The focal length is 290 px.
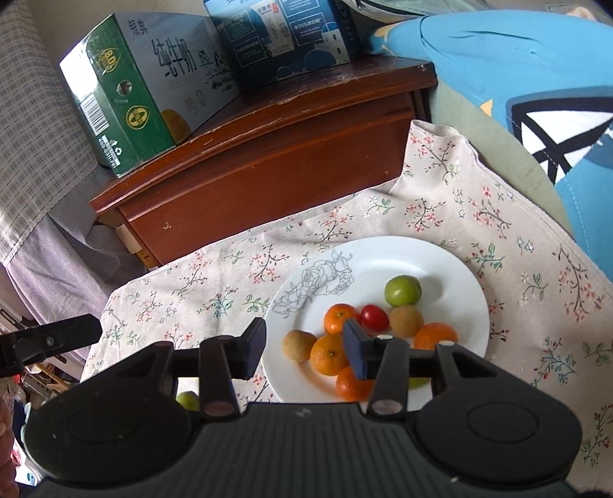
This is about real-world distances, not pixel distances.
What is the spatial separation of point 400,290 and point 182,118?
1.065 ft

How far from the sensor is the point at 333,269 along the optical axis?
0.994 ft

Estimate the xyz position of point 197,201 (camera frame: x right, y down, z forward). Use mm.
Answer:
(-144, -77, 366)

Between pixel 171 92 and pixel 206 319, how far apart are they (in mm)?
289

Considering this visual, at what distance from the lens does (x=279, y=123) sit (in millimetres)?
291

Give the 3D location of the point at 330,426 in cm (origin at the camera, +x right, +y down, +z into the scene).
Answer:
(0.6, 3.5, 5.1)

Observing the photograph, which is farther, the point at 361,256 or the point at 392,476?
the point at 361,256

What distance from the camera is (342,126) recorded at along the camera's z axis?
31.2 centimetres

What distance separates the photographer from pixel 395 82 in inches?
10.32

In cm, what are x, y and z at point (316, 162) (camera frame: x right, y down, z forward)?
(1.7, -11.9, 34.4)

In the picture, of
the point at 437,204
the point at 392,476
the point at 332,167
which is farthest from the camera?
the point at 332,167

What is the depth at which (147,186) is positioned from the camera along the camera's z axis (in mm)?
325

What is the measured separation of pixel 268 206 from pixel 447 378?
1.137 feet

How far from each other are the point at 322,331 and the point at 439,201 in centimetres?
21.1

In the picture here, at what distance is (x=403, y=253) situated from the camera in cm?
28.4

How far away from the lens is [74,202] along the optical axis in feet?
1.556

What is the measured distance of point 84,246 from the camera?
48.7 centimetres

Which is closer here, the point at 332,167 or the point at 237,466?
the point at 237,466

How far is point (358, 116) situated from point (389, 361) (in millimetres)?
303

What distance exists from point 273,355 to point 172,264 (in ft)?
0.882

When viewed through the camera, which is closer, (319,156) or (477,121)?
(477,121)

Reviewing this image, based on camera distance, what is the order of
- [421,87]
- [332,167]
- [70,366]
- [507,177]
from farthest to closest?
[70,366] → [332,167] → [421,87] → [507,177]

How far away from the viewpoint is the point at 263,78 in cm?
47.9
